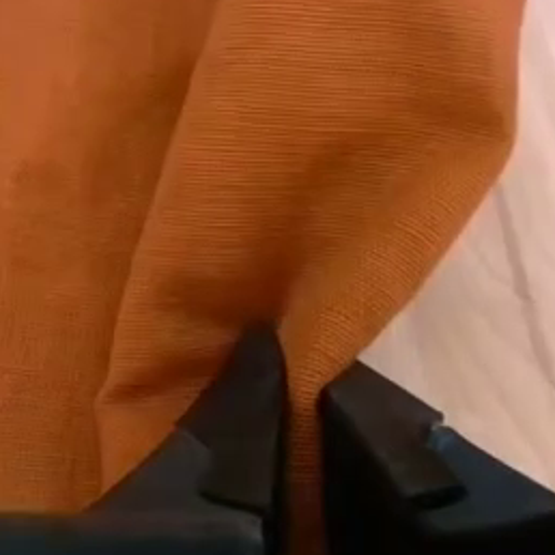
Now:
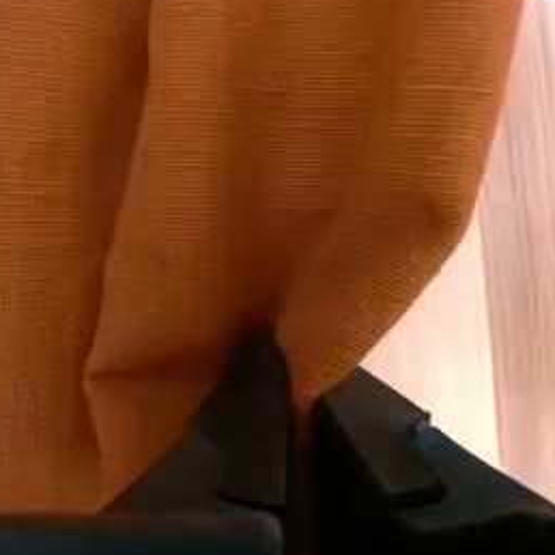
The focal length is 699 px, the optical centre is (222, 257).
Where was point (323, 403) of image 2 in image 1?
on the gripper
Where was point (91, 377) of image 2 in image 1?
moved
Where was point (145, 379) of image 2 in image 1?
moved
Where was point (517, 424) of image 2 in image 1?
out of view
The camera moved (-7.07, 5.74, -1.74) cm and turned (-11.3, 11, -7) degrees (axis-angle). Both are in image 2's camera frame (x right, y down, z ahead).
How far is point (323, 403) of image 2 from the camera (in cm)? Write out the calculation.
Same point in image 1: it moves with the camera, so can't triangulate
Depth by eye ≈ 8.2 cm
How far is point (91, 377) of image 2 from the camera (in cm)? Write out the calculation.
Same point in image 1: it moved, so can't triangulate
Depth by eye ≈ 9.7 cm
